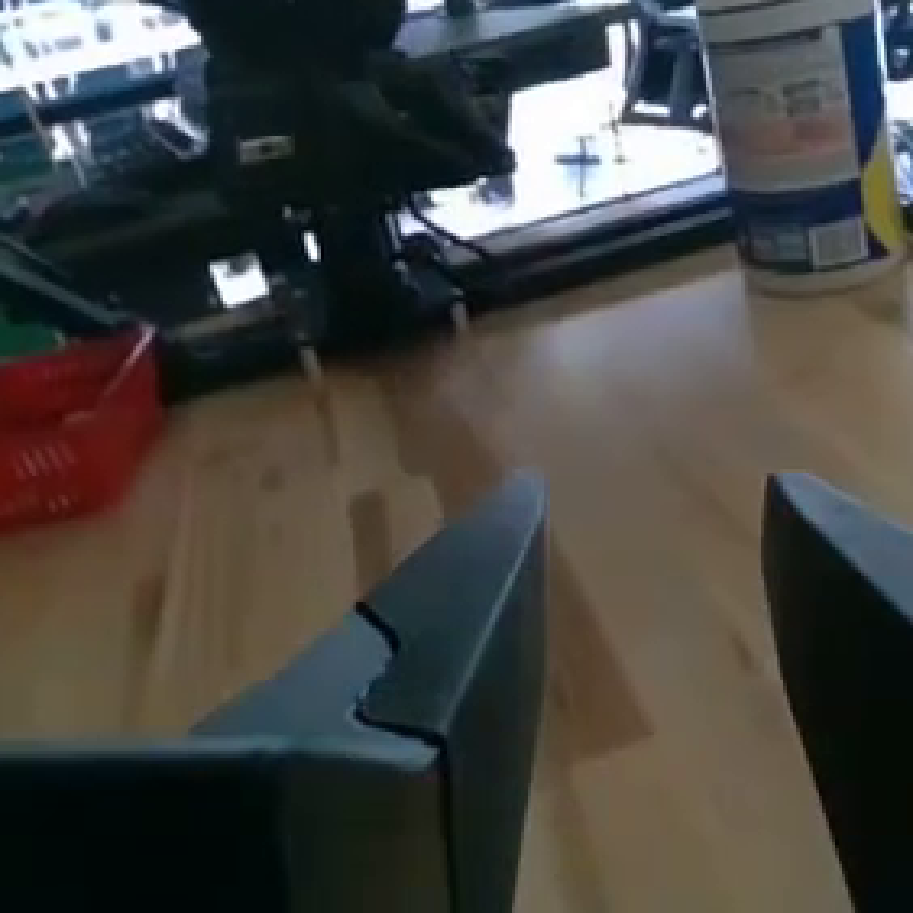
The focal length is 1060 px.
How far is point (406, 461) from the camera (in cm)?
56.3
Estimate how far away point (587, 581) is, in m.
0.43
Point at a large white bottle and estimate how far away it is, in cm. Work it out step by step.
Location: (801, 56)
Edges: (712, 122), (881, 96)
Size in the image = sqrt((881 - 712)^2 + (122 - 96)^2) = 171 px
True size: about 10.1 cm
Distance = focal length * true size / size in the image = 1060 * 10.1 / 171 = 62.6 cm
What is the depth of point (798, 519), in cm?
9.3
